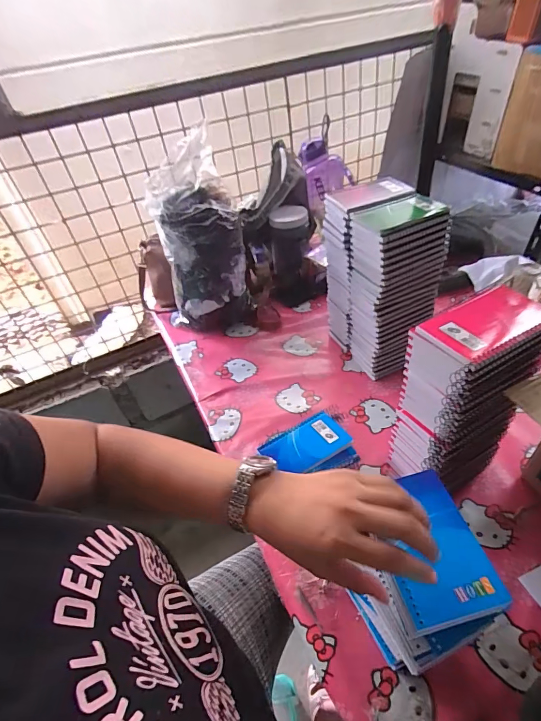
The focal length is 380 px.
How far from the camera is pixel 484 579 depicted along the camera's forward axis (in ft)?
0.874

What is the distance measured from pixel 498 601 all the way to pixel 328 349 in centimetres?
63.8

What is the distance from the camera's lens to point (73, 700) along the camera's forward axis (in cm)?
17.3

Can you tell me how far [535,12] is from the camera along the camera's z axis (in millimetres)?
1022

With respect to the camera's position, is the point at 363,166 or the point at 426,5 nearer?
the point at 363,166

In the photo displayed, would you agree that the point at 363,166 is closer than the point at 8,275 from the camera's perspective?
No

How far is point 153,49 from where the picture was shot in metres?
1.997

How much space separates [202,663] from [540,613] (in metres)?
0.433

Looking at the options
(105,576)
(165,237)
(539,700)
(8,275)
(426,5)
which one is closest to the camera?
(105,576)

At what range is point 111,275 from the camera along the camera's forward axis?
1.094 meters

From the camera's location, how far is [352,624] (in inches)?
16.53

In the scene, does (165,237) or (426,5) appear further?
(426,5)

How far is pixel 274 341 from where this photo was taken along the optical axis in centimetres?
89.3

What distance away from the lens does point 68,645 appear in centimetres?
19.7

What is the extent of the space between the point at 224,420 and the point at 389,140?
0.994 metres

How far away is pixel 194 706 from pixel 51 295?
1.049 meters

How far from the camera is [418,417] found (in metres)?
0.471

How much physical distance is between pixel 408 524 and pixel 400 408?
0.265 m

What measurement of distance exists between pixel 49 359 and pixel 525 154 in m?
1.335

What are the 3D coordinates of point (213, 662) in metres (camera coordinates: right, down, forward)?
(-0.041, 0.220, 0.241)

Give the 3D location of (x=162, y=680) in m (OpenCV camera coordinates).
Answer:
(-0.068, 0.201, 0.208)

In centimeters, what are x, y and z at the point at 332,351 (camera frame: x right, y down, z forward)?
(14.2, -0.5, 85.3)

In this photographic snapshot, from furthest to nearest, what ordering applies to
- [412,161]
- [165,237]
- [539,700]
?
[412,161] > [165,237] > [539,700]
